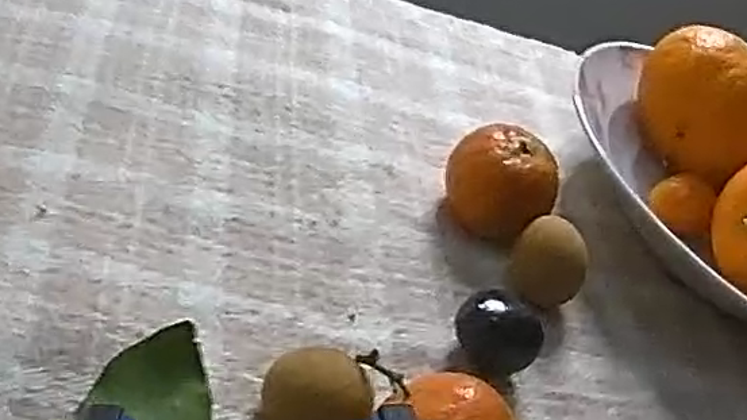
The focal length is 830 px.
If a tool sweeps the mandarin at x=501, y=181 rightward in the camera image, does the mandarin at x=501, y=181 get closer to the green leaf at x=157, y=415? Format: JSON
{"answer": "no"}
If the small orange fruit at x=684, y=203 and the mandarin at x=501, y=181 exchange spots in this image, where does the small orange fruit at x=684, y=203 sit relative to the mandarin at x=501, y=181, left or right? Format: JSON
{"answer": "left"}
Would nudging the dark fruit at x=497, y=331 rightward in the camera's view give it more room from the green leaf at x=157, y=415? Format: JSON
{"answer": "yes"}
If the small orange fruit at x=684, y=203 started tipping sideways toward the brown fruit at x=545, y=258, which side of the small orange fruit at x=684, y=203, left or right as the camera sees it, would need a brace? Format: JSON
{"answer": "left"}
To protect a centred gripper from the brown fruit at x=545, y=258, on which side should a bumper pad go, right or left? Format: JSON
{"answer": "right"}
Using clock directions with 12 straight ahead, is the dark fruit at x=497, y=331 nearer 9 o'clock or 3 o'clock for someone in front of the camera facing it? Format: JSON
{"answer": "9 o'clock"}
